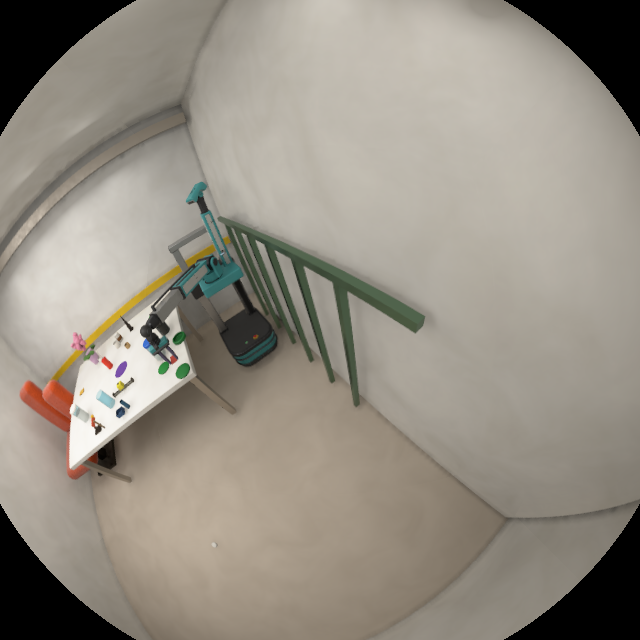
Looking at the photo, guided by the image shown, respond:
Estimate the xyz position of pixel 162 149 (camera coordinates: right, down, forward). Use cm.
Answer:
(-156.3, -169.2, 134.2)

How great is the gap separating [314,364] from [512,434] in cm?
165.1

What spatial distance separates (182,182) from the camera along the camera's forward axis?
168.5 centimetres

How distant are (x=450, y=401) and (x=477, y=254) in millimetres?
627

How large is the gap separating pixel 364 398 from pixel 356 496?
2.526ft

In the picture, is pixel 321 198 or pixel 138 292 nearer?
pixel 321 198

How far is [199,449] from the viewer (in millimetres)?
1533

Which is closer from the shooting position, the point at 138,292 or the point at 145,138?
the point at 145,138

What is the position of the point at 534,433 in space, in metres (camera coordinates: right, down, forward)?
(0.704, 0.372, 0.414)

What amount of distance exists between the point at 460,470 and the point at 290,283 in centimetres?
169.4

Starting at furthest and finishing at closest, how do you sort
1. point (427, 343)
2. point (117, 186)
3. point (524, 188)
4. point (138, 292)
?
1. point (138, 292)
2. point (117, 186)
3. point (427, 343)
4. point (524, 188)

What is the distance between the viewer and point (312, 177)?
0.677m

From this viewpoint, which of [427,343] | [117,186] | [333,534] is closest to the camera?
[427,343]

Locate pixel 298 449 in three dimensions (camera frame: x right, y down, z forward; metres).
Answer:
(-0.161, 0.968, 1.466)

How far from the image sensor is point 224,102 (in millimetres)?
710

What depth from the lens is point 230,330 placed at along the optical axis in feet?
6.924

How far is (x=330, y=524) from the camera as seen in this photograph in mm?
1032

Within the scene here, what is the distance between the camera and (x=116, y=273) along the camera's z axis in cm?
165.1

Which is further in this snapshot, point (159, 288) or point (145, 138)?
point (159, 288)

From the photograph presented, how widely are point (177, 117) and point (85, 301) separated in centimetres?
216.0

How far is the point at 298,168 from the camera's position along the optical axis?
27.51 inches

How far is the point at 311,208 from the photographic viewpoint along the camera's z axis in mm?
802

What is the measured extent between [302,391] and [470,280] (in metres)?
1.621
